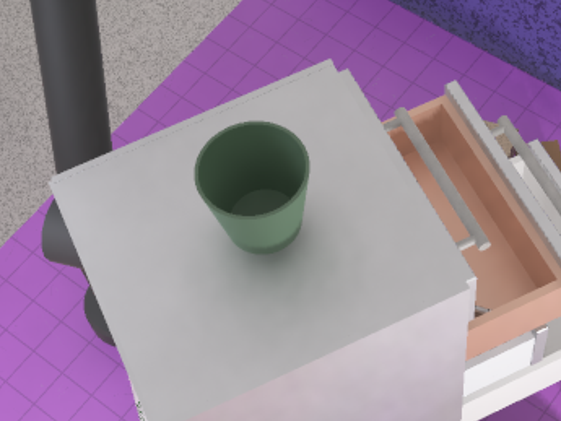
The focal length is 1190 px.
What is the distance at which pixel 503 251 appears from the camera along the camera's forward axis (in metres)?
1.112

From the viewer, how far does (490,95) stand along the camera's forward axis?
152.7 centimetres

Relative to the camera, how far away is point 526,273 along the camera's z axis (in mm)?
1098

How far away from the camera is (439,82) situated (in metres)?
1.546

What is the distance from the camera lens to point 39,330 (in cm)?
142.4

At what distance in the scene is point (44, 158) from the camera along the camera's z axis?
2534 mm
